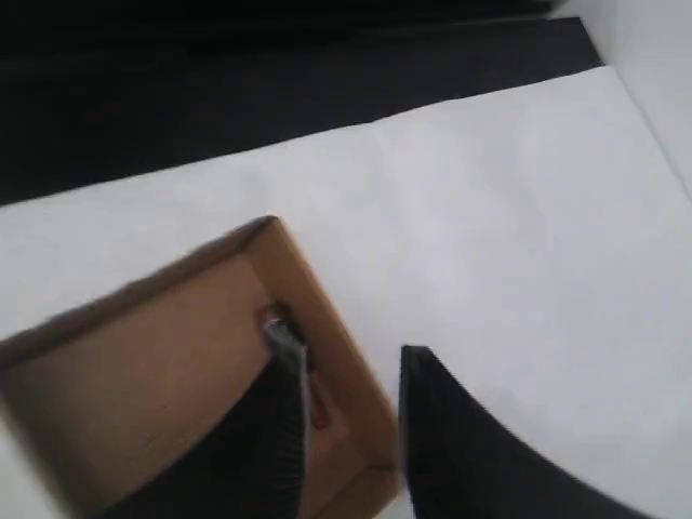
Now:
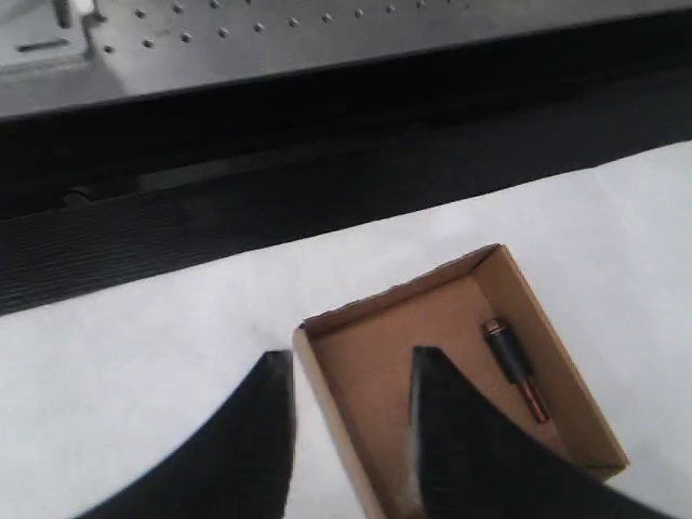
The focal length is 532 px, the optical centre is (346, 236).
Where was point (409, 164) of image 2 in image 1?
[155, 110]
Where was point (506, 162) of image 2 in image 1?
[279, 113]
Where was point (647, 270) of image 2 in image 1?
[423, 235]
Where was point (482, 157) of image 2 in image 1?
[251, 105]
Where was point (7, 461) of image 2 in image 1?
out of view
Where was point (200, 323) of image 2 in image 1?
out of view
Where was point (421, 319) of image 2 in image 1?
[177, 317]
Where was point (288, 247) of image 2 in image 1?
out of view
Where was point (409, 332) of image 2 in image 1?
[161, 336]
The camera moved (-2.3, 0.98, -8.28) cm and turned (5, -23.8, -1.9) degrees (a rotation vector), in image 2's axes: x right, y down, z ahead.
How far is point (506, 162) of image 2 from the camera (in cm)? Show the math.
Same point in image 1: (279, 113)
Lens distortion: small
Corrected for the turn = (279, 113) rotated by (-5, 23.8, 1.9) degrees = (508, 160)
Shift in x = 508 - 506 = 2 px, too small to triangulate
Estimated depth ~ 46.4 cm
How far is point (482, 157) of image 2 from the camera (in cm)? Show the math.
Same point in image 1: (251, 105)
Lens distortion: small
Corrected for the turn = (251, 105) rotated by (-5, 23.8, 1.9) degrees = (479, 153)
Shift in y = 153 - 157 = -4 px, too small to triangulate
Estimated depth ~ 46.5 cm
